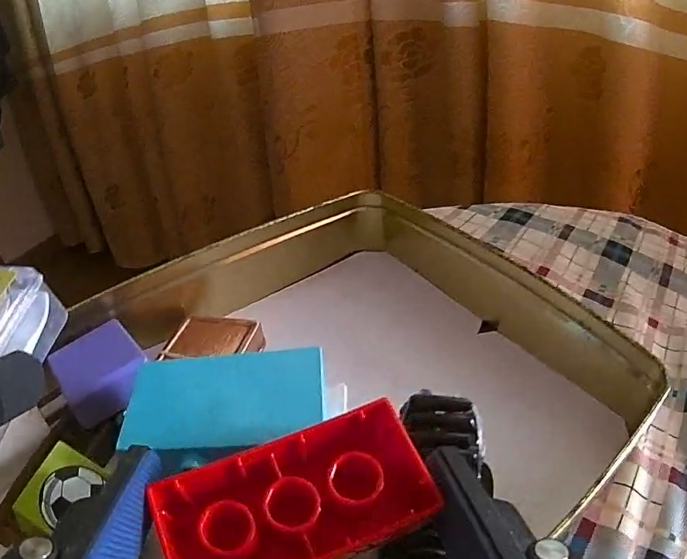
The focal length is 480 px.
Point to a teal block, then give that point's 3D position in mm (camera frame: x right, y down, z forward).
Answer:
[223,389], at (-36, 34, 140)

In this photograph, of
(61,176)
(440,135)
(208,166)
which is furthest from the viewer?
(61,176)

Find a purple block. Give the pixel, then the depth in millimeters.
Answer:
(100, 370), 172 millimeters

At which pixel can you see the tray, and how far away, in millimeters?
(579, 331), 190 millimeters

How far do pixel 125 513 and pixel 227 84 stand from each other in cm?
82.2

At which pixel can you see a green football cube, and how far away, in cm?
(61, 490), 12.2 cm

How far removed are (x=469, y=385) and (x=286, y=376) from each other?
0.10 metres

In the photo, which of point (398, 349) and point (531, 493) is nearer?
point (531, 493)

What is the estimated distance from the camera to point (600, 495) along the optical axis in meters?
0.17

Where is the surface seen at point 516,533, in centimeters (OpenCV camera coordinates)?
(3.4, 4.6, 7.6)

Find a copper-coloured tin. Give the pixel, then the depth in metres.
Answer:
(212, 335), 0.219 metres

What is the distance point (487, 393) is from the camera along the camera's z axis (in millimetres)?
206

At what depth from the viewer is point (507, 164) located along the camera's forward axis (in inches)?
23.67

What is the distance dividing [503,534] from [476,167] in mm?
618

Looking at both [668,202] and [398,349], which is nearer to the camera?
[398,349]

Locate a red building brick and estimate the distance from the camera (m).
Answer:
[293,505], 0.097 m

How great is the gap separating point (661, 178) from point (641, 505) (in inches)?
19.56

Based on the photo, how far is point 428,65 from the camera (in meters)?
0.62

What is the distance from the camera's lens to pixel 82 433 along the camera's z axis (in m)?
0.17

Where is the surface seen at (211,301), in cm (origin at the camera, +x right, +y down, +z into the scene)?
(-6.9, 1.1, 24.4)

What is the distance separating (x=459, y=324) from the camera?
0.796 feet

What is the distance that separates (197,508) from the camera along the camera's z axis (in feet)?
0.31

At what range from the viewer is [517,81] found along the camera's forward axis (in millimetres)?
537
